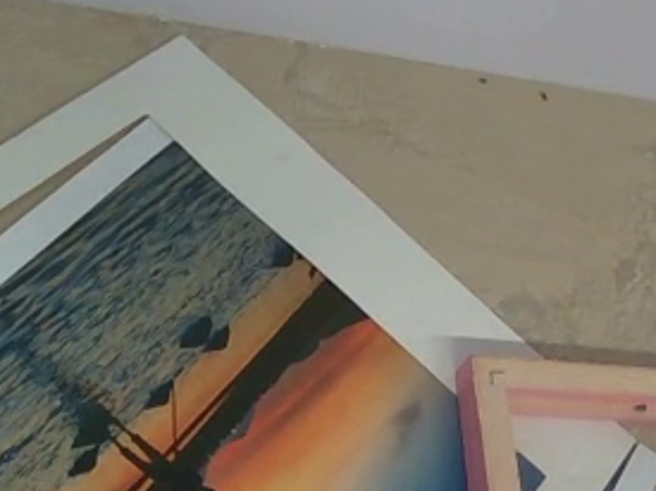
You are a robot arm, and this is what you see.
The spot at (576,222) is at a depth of 502 millimeters.
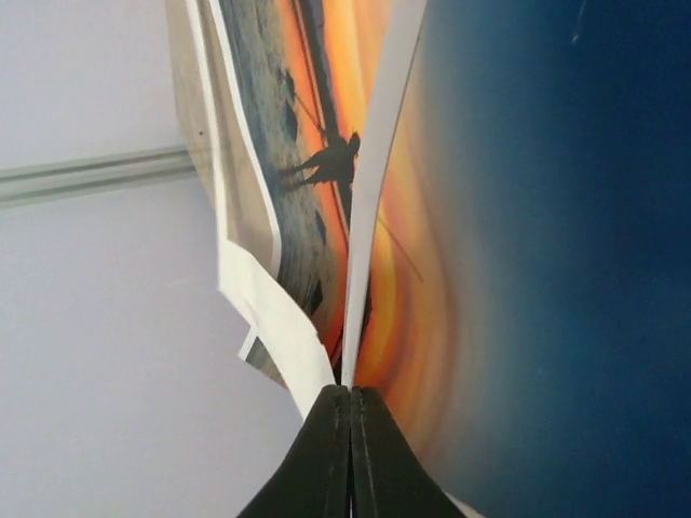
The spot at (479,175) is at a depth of 120 millimeters.
